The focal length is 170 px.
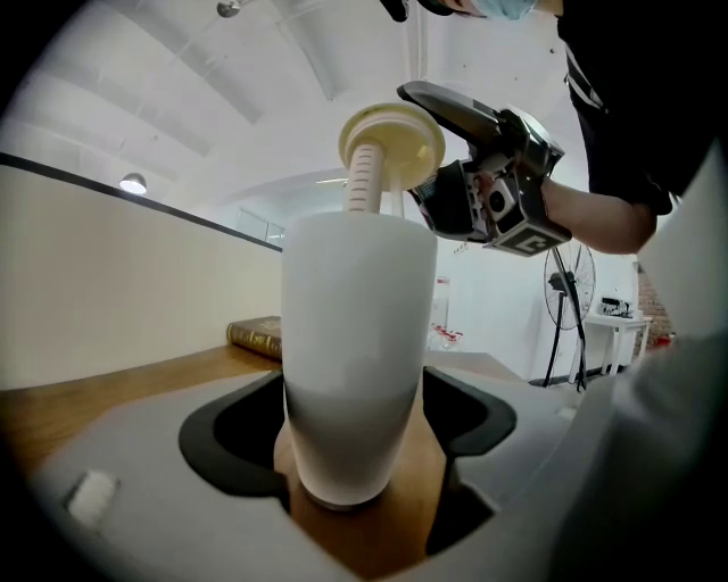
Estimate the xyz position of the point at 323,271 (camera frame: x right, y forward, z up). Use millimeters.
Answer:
(-16, 72, 8)

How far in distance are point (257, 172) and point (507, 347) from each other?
3572 millimetres

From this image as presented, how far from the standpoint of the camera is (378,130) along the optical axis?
0.088 meters

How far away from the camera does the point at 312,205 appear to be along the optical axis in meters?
3.394

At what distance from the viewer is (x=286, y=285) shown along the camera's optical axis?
0.278 ft

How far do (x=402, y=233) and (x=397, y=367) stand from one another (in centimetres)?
6.3

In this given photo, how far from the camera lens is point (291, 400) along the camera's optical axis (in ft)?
0.285

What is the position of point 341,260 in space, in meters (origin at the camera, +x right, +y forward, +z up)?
(-0.008, 0.071, 0.012)

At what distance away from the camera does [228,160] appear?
2045mm

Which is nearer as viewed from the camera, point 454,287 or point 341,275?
point 341,275

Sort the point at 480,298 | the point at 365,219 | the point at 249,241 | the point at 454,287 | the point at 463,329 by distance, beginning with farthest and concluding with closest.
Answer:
1. the point at 454,287
2. the point at 463,329
3. the point at 480,298
4. the point at 249,241
5. the point at 365,219

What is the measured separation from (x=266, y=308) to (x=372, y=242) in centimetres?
49.1

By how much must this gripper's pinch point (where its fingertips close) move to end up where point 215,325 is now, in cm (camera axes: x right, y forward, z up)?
(-32.3, 18.9, -2.7)

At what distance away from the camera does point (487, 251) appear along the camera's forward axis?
4.578ft

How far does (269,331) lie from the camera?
31.8cm

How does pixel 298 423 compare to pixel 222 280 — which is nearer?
pixel 298 423

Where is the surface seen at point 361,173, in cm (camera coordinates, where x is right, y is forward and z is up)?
(0.0, 8.6, 6.5)

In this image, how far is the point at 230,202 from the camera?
7.152 feet

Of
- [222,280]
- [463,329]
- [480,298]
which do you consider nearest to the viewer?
[222,280]

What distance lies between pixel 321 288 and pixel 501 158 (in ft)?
0.595

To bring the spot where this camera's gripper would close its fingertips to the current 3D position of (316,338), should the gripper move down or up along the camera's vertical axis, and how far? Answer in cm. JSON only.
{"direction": "up", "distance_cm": 3.1}

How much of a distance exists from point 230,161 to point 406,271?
3.608 metres

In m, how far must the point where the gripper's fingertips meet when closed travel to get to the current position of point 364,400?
0.036

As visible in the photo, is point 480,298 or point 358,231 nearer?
point 358,231

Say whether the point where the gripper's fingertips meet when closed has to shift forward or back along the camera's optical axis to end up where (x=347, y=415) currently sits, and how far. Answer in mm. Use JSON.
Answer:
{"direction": "back", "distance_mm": 36}

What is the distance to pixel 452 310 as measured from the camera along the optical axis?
2273 millimetres

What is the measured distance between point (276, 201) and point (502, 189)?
4107 millimetres
